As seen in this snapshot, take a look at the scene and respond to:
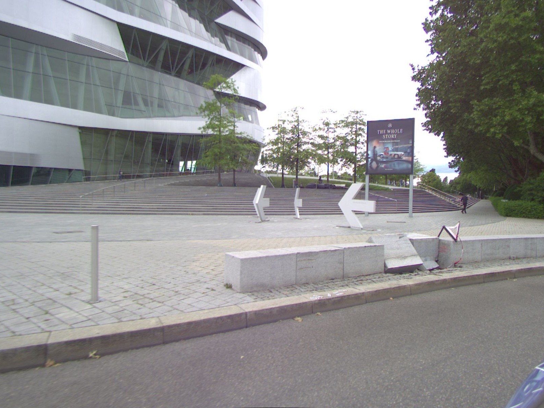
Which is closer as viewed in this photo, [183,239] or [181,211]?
[183,239]

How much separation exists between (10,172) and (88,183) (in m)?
8.51

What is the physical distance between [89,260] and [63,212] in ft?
58.8

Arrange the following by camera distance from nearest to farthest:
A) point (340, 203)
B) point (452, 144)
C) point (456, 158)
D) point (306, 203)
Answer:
point (340, 203) → point (306, 203) → point (452, 144) → point (456, 158)

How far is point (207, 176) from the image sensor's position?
5355cm

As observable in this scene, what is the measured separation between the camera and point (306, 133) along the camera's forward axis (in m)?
41.4

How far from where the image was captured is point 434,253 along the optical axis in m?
7.40

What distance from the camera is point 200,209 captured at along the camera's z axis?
2362 centimetres

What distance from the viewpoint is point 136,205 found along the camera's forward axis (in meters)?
24.7

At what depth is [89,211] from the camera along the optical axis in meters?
21.6

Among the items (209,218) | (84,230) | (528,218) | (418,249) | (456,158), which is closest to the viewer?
(418,249)

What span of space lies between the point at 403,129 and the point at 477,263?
1686 centimetres

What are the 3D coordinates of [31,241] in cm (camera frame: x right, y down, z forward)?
(-600, 89, 849)

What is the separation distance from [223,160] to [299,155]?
8.59m

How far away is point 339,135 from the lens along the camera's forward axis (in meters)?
45.6

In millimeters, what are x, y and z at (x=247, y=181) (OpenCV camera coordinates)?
(-3867, -3528, 53809)

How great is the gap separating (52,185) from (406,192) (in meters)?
43.4

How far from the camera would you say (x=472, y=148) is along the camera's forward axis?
3831 centimetres

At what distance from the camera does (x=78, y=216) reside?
61.4 ft

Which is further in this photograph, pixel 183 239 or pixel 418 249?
pixel 183 239

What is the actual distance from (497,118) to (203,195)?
75.1ft

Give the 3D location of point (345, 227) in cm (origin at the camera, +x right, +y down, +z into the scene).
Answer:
(291, 90, 1333)
